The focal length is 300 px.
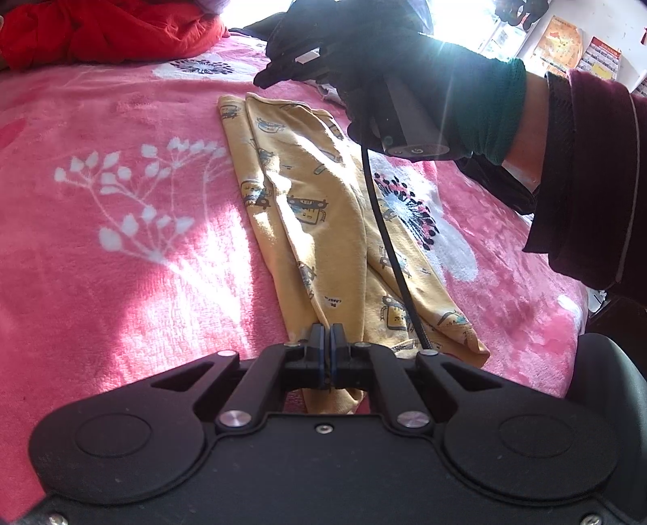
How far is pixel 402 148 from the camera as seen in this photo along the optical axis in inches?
7.01

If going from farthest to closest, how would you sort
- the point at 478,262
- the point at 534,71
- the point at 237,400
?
the point at 534,71 > the point at 478,262 > the point at 237,400

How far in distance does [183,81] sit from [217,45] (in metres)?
0.399

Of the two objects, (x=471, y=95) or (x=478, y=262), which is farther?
(x=478, y=262)

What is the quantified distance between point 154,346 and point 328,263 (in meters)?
0.119

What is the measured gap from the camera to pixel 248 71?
45.4 centimetres

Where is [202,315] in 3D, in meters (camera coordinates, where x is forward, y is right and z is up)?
(0.144, -0.063, -0.028)

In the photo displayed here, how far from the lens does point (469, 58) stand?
0.455 feet

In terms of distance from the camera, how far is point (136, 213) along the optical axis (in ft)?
0.537

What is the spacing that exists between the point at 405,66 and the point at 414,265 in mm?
156

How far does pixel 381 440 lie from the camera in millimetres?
53

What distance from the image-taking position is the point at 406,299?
20.5 centimetres

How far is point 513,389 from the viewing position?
62mm

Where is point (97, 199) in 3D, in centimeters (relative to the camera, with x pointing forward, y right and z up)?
(15.4, -15.0, 4.0)

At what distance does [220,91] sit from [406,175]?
27.2 cm

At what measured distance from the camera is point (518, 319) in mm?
295

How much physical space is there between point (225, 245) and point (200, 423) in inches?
5.42

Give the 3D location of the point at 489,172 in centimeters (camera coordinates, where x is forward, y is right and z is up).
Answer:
(55.2, 34.7, 18.6)

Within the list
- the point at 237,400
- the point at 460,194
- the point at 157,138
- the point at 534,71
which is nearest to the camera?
the point at 237,400

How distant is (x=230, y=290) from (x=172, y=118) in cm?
20.1

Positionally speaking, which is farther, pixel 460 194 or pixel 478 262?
pixel 460 194

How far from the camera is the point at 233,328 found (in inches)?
5.81
